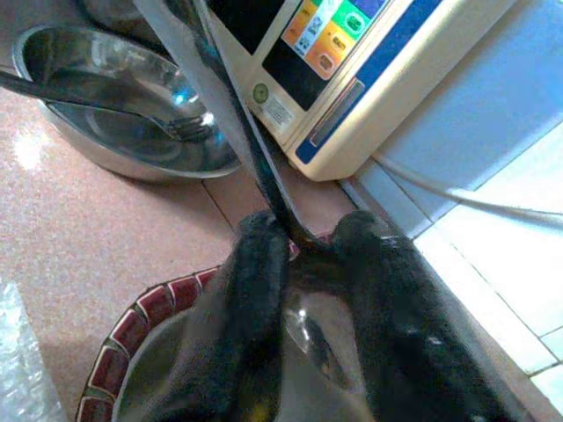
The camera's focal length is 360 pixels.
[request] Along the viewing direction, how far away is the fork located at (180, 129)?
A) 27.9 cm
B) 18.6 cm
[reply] A
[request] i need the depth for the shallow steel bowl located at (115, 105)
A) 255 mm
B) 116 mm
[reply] A
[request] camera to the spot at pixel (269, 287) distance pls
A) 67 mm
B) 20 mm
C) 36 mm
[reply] A
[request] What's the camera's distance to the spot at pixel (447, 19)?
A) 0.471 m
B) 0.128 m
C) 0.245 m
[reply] C
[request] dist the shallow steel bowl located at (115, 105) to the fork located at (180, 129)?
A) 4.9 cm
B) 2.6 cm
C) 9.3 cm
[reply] A
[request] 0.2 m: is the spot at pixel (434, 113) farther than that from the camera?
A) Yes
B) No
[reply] A
